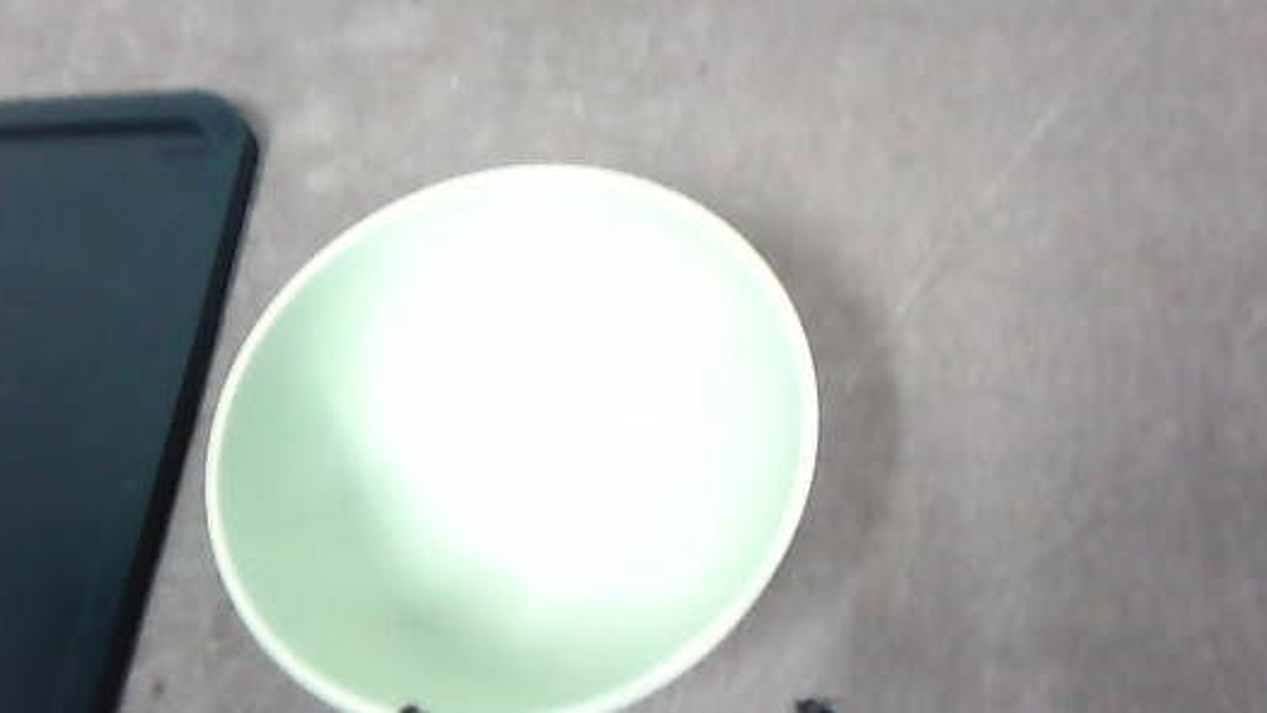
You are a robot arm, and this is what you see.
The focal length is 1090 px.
- How far from the camera would you say the green bowl is, in cm?
- Somewhere near 30.4 centimeters.
- For a two-finger grasp, how wide is the green bowl, in cm?
- Somewhere near 13.6 centimeters.
